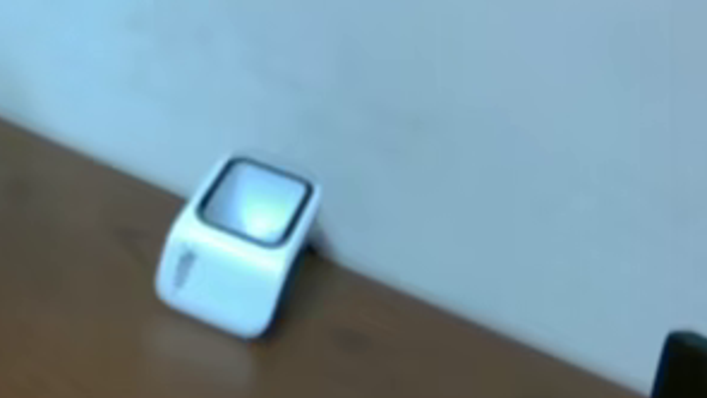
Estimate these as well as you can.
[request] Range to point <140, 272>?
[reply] 22.8 inches
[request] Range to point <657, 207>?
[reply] 23.9 inches
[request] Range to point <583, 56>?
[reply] 22.8 inches
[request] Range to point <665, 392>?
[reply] 4.1 inches
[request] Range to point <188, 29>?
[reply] 25.6 inches
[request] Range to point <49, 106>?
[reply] 28.2 inches
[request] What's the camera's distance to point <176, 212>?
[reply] 26.5 inches
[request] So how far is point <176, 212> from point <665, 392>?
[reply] 23.7 inches
